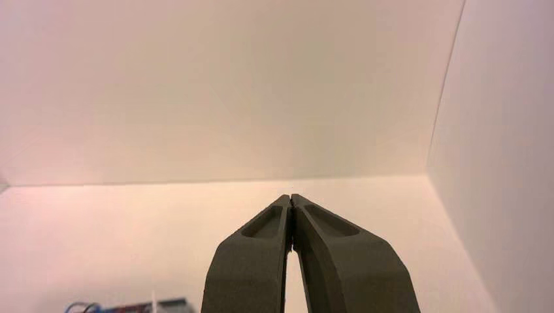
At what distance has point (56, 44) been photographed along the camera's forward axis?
21.19 inches

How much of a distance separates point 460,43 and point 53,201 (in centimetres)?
98.7

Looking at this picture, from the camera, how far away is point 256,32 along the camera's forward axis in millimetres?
504

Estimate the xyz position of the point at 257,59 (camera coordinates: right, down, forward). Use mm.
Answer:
(-35, -183, 529)

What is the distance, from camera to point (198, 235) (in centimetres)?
58.4

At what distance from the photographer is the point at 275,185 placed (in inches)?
27.40

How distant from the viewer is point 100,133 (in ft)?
2.114

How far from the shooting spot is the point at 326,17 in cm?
48.5

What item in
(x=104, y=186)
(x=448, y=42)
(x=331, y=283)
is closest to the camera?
(x=331, y=283)

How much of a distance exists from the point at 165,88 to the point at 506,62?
58.4 cm

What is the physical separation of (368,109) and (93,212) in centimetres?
68.2

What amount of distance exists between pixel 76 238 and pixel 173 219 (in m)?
0.210

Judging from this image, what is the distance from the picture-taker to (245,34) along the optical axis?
1.661ft

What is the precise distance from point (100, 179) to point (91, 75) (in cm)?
28.8

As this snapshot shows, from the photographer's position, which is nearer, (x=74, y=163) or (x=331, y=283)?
(x=331, y=283)

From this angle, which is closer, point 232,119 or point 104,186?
point 232,119

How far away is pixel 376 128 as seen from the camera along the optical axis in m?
0.599

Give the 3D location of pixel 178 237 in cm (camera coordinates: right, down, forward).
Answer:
(-20.5, 17.5, 58.4)

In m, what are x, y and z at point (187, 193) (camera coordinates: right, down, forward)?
(-0.221, 0.098, 0.696)

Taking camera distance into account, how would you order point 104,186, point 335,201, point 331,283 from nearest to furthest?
1. point 331,283
2. point 335,201
3. point 104,186

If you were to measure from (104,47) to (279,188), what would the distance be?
475 millimetres

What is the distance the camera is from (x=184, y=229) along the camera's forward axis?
23.64 inches

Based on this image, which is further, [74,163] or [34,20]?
[74,163]
